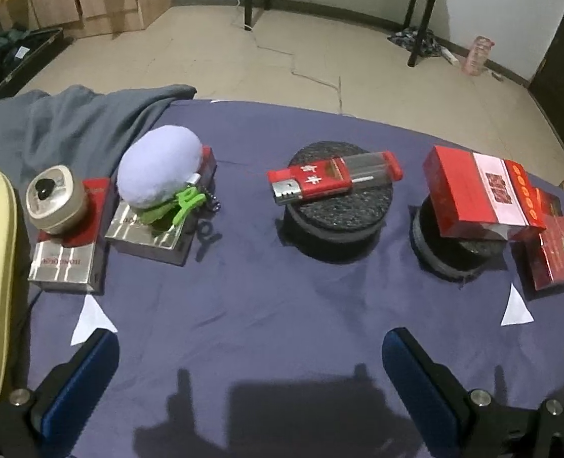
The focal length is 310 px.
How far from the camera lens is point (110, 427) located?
0.148m

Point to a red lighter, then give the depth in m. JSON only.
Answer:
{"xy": [330, 176], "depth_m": 0.174}

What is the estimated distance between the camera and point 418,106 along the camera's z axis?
112.8cm

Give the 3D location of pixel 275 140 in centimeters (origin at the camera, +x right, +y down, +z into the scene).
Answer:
(-0.5, -7.7, 26.3)

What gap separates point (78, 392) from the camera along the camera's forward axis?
64mm

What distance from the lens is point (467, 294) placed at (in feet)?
0.683

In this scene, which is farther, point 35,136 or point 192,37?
point 192,37

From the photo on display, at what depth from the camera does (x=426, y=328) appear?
19.5 centimetres

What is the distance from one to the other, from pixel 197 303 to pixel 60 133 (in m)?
0.217

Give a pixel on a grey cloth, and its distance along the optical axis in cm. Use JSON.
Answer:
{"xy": [85, 122], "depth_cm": 24.9}

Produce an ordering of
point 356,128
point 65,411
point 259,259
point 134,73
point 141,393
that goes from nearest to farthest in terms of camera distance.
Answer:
point 65,411 → point 141,393 → point 259,259 → point 356,128 → point 134,73

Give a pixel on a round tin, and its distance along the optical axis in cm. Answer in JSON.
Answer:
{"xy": [55, 200], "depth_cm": 16.5}

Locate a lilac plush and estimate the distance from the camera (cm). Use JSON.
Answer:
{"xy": [159, 172], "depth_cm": 18.0}

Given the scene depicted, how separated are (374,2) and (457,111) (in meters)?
0.829

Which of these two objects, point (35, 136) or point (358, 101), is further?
point (358, 101)

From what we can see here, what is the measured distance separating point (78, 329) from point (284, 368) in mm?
146

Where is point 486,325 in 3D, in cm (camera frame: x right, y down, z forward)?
(16.5, 7.3, 19.8)

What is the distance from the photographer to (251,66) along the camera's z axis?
1127 millimetres

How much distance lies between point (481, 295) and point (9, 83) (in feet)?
5.737

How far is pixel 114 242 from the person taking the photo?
19.5cm

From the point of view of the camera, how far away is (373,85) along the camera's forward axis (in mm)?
1155

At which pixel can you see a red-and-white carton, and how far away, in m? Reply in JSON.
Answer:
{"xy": [480, 194], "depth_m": 0.165}
